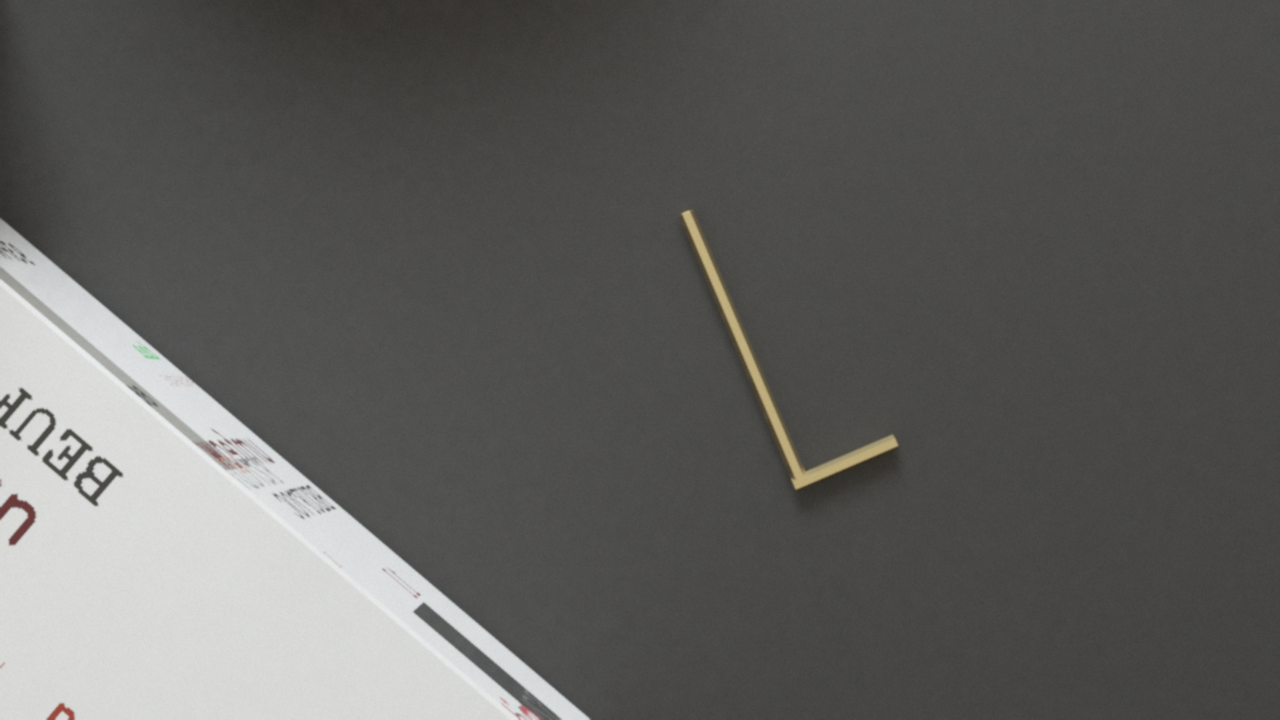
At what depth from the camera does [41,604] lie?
16.77 inches

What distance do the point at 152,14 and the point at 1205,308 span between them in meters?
0.245

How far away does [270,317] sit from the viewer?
1.650ft

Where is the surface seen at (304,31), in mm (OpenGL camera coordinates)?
(-75, 74, -504)

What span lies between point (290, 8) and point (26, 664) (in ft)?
0.533

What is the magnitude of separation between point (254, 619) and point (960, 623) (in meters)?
0.164

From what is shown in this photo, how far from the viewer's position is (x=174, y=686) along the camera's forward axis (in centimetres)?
42.6

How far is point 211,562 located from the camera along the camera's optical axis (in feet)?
1.398

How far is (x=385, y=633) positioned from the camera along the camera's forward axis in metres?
0.426

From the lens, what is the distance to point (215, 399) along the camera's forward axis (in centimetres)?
50.3

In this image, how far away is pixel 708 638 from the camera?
50.1 cm

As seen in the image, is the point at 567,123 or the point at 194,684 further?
the point at 567,123

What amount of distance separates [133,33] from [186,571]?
0.141 m

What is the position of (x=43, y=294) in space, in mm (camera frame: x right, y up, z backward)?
(-120, 13, -451)

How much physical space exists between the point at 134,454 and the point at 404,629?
61 millimetres

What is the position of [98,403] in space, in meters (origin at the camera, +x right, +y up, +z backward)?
(-0.103, -0.008, -0.427)

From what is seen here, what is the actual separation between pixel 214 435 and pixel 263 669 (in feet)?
0.180

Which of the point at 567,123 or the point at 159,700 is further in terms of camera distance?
the point at 567,123

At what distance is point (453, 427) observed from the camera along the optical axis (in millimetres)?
502

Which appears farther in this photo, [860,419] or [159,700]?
[860,419]

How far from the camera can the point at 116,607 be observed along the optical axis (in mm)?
426
